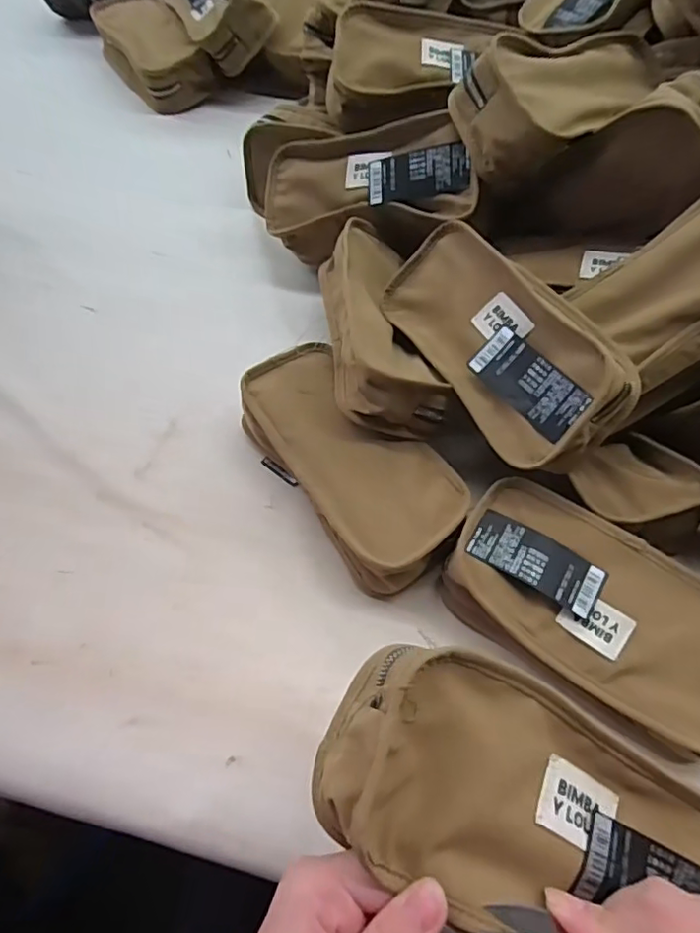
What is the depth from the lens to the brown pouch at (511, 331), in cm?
39.7
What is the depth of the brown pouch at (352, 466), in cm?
41.7
